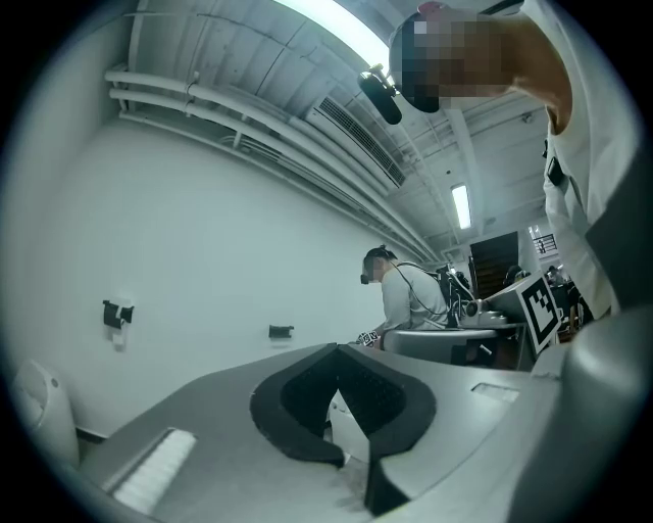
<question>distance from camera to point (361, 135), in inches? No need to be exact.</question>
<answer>45 in.</answer>
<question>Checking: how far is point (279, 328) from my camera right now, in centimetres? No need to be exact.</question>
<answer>104 cm.</answer>
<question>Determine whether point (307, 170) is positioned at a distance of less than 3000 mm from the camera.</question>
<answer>Yes.</answer>
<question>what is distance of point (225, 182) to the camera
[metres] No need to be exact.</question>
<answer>1.09 m.</answer>
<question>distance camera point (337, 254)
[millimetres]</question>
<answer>1730 mm.</answer>
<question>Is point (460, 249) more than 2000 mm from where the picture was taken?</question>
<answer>Yes.</answer>
